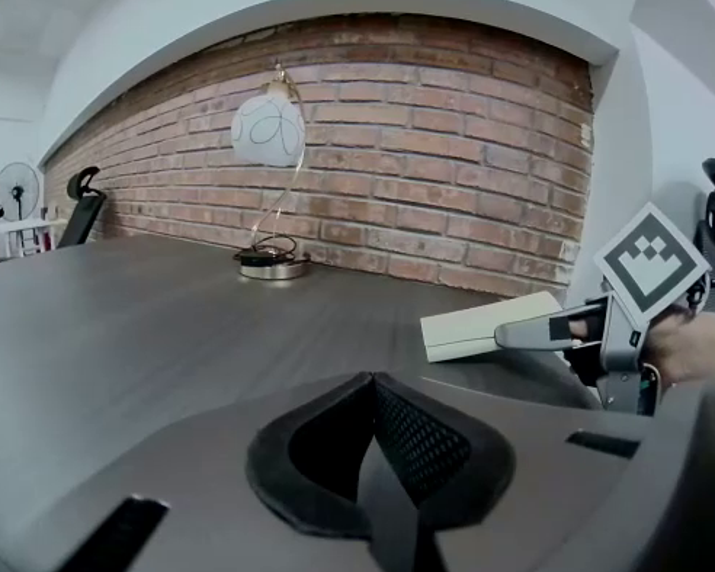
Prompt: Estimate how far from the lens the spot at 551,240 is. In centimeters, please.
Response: It's roughly 41.6 centimeters from the lens.

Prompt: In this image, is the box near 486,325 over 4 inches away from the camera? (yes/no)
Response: yes

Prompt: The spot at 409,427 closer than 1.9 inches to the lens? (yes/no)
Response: no

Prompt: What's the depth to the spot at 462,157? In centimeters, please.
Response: Estimated at 41.5 centimeters.

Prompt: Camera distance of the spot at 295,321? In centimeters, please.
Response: 29.5 centimeters from the camera.

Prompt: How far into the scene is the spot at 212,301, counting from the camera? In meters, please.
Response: Roughly 0.307 meters from the viewpoint.

